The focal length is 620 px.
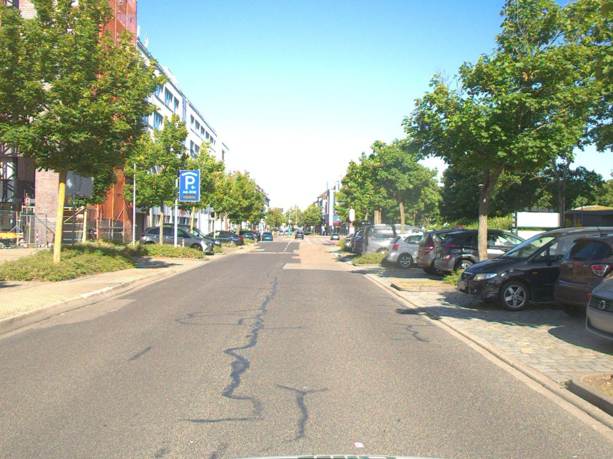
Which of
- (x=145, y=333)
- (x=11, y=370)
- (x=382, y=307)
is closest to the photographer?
(x=11, y=370)

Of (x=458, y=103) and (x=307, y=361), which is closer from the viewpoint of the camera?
(x=307, y=361)

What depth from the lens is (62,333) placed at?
9.16 metres

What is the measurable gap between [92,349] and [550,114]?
13.5m

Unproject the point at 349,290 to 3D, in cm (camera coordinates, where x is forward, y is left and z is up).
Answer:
(1637, -114, -154)

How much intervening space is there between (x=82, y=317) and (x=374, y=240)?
21.0 m

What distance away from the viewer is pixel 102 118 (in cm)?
1633

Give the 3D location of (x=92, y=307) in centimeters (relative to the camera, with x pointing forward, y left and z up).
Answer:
(1260, 434, -151)

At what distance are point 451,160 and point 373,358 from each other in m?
11.2

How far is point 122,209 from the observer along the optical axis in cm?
5033

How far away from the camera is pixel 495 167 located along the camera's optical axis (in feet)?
53.8

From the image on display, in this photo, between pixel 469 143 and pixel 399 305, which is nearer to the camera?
pixel 399 305

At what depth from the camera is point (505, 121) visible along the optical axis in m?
15.1

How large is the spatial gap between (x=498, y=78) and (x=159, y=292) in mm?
9589

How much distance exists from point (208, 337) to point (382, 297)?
23.7 feet

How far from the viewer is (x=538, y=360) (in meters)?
7.50

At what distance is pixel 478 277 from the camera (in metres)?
12.6

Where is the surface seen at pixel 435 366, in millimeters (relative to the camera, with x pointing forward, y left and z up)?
(7215, -1511, -1525)

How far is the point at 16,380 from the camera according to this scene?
20.4ft

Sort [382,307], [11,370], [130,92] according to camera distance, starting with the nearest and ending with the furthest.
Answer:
[11,370], [382,307], [130,92]

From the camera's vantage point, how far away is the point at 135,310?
11.8m

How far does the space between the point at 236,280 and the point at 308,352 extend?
11.5m

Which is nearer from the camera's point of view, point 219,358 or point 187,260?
point 219,358
